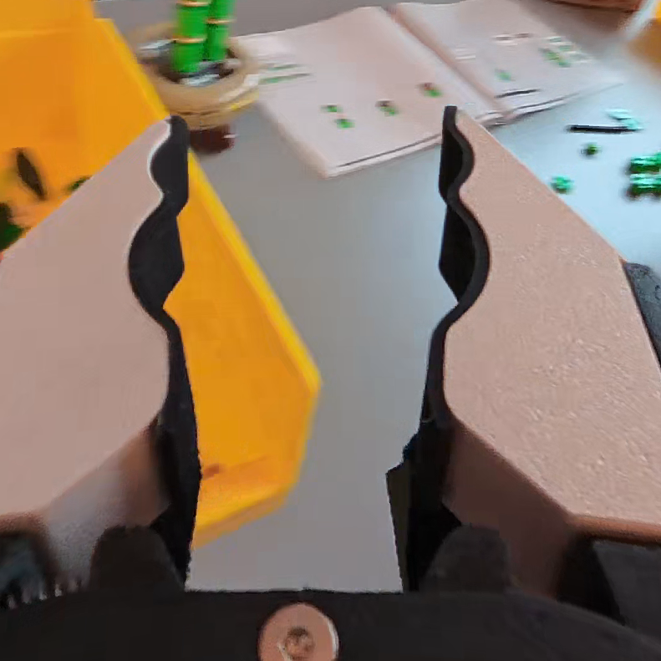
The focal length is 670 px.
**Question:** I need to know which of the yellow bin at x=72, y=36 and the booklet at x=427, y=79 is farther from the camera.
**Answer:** the booklet

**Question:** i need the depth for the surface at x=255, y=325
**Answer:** approx. 27.7 centimetres

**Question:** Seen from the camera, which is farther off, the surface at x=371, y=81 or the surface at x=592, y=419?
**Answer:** the surface at x=371, y=81

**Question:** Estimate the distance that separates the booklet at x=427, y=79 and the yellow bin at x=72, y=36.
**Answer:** approx. 30.4 centimetres

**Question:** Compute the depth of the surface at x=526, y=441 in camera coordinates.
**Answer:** approx. 7.3 centimetres

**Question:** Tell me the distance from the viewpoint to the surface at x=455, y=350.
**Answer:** approx. 8.2 centimetres

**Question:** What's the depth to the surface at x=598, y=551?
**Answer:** approx. 6.7 centimetres

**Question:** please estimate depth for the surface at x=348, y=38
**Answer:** approx. 56.9 centimetres

